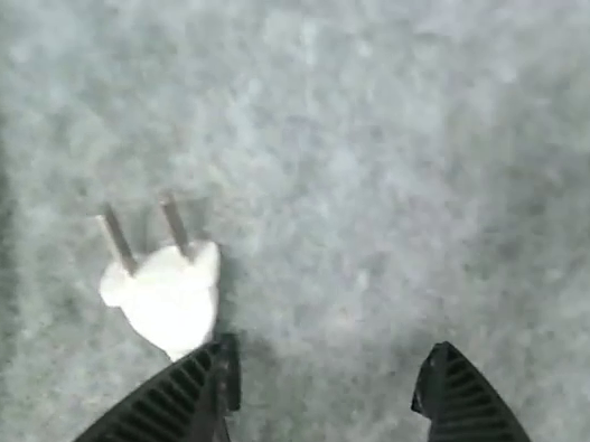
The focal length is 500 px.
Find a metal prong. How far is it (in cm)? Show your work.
Location: (116, 243)
Edge pixels: (102, 207), (131, 274)
Size in pixels = √((131 − 102)² + (274 − 207)²) = 73 px
Physical size ≈ 1.6 cm
Distance from the camera = focal length × physical size / size in pixels = 500 × 1.6 / 73 = 11.0 cm
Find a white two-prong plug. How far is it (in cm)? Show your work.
Location: (165, 290)
Edge pixels: (101, 280), (217, 279)
Size in pixels = √((217 − 101)² + (280 − 279)²) = 116 px
Physical size ≈ 2.6 cm
Distance from the camera = focal length × physical size / size in pixels = 500 × 2.6 / 116 = 11.2 cm
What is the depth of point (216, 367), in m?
0.112
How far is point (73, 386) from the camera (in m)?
0.126
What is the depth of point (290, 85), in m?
0.098
